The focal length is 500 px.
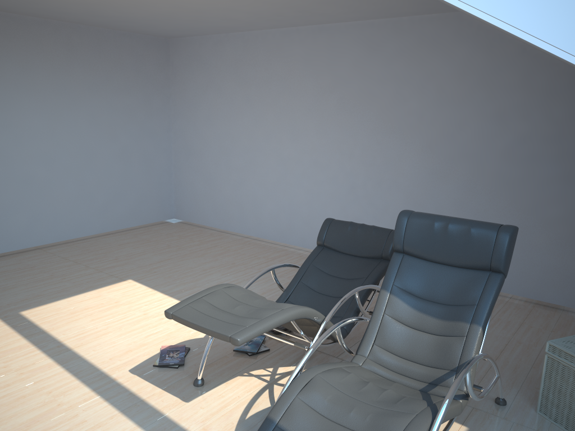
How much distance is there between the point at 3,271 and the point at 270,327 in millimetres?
4250

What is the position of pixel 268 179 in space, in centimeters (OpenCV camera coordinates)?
(-27, -51, 705)

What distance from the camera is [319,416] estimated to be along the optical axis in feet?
7.76

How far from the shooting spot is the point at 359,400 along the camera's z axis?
8.04 feet

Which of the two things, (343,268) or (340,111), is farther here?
(340,111)

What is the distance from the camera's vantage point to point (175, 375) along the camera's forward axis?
142 inches

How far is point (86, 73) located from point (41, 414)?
502 centimetres

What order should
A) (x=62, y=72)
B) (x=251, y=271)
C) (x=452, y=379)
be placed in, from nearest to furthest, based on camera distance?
(x=452, y=379) < (x=251, y=271) < (x=62, y=72)

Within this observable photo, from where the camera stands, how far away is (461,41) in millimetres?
5198

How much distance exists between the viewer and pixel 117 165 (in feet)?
24.3

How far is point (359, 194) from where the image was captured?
244 inches

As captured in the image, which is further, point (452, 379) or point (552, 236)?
point (552, 236)

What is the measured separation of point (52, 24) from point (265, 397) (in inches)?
217

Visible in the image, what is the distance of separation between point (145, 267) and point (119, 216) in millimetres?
1915

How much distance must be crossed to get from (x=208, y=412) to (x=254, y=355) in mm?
801

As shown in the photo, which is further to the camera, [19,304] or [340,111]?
[340,111]

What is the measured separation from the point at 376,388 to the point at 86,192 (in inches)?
224

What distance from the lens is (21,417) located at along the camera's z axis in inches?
121

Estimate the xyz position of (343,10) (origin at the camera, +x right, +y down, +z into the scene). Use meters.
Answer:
(0.60, -2.16, 5.25)

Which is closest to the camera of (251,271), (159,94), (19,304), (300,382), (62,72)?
(300,382)

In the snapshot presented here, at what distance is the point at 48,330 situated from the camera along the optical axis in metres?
4.25

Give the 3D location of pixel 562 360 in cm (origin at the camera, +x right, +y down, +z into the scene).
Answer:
(169, 89, 306)

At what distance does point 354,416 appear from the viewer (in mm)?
2331
